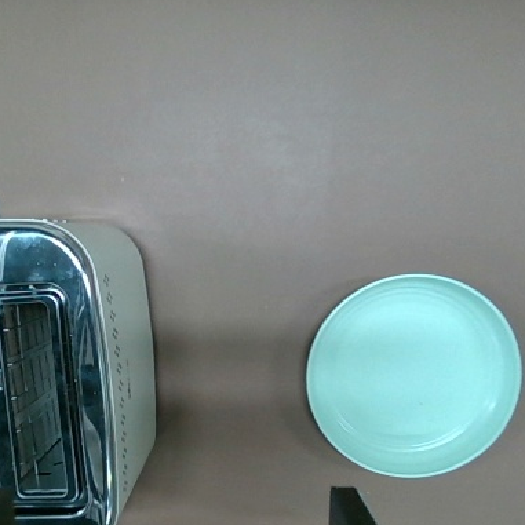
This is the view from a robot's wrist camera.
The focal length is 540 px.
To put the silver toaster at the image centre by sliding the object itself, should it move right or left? right
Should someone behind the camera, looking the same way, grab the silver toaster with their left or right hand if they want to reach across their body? right
